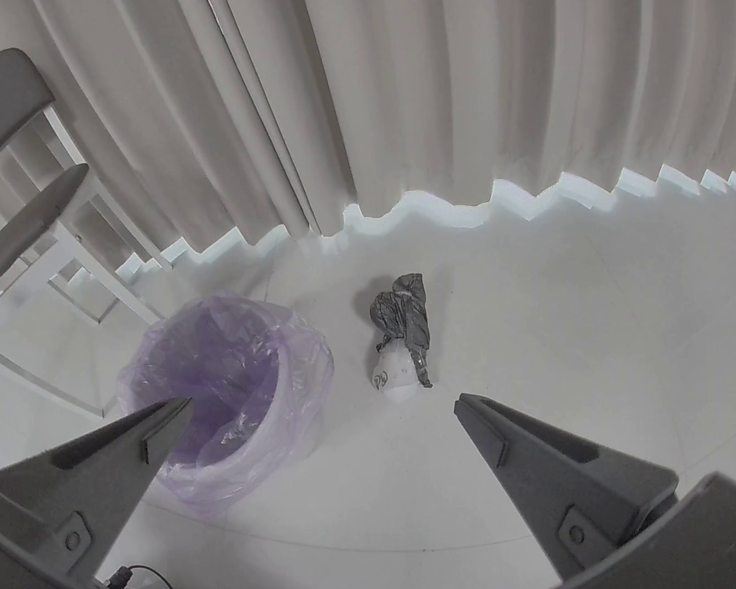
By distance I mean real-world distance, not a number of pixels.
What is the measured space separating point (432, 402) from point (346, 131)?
1.771 ft

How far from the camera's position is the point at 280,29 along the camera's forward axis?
13.47 inches

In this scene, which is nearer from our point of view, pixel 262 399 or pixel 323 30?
pixel 262 399

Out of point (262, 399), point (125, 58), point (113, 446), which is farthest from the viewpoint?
point (125, 58)

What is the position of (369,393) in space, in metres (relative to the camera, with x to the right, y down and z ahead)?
(0.006, 0.174, 0.495)

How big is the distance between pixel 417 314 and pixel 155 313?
20.07 inches

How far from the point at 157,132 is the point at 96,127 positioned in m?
0.217

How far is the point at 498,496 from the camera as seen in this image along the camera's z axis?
0.368m

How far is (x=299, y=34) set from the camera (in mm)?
381

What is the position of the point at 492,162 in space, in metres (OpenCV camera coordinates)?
(0.290, -0.287, 0.582)

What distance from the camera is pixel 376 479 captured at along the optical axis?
40.9 cm

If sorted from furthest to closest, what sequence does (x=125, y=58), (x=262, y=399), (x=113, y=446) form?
1. (x=125, y=58)
2. (x=262, y=399)
3. (x=113, y=446)

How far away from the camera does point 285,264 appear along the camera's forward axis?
713 mm

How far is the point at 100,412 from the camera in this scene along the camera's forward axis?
50.0 centimetres

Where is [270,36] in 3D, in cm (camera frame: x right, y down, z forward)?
(-14.7, -42.7, 33.8)

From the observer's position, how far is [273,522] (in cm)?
37.8

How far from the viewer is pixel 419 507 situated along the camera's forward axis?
0.376m

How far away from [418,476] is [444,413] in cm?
10.8

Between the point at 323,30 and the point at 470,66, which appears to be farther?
the point at 470,66

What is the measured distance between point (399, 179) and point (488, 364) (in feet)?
1.534

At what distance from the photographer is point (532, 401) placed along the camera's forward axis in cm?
43.9

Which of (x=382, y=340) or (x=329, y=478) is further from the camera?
(x=382, y=340)

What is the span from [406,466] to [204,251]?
81.2 cm
